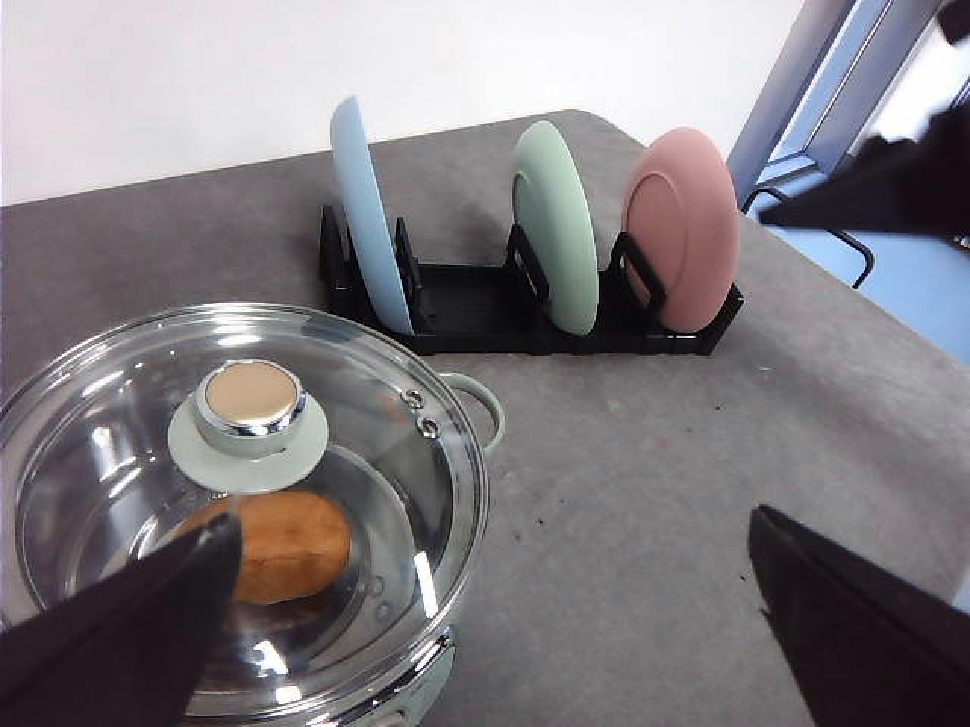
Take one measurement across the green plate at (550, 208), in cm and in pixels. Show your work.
Actual span ~ 19.1 cm
Opposite edges: (530, 128), (581, 334)
Span in the image = sqrt((581 - 530)**2 + (334 - 128)**2) = 212 px
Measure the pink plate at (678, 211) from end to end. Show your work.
Actual span ~ 17.3 cm
Opposite edges: (653, 142), (718, 309)
Span in the image = sqrt((718 - 653)**2 + (309 - 142)**2) = 179 px
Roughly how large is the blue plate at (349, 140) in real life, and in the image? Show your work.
Actual span ~ 17.7 cm
Opposite edges: (338, 106), (393, 329)
Span in the image = sqrt((393 - 338)**2 + (329 - 106)**2) = 230 px
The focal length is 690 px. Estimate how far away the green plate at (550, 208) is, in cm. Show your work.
Depth = focal length * actual span / span in the image = 690 * 19.1 / 212 = 62.2 cm
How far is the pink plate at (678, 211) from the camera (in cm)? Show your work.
Depth = focal length * actual span / span in the image = 690 * 17.3 / 179 = 66.7 cm
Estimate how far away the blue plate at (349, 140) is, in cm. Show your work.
Depth = focal length * actual span / span in the image = 690 * 17.7 / 230 = 53.1 cm
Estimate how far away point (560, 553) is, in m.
0.522
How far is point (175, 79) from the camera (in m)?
0.680
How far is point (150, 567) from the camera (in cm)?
9.8
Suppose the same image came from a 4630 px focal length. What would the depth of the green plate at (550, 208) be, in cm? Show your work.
Depth = focal length * actual span / span in the image = 4630 * 19.1 / 212 = 417.1 cm
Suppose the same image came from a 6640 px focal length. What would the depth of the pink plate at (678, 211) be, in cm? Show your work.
Depth = focal length * actual span / span in the image = 6640 * 17.3 / 179 = 641.7 cm
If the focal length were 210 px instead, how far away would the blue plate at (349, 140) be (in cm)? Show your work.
Depth = focal length * actual span / span in the image = 210 * 17.7 / 230 = 16.2 cm
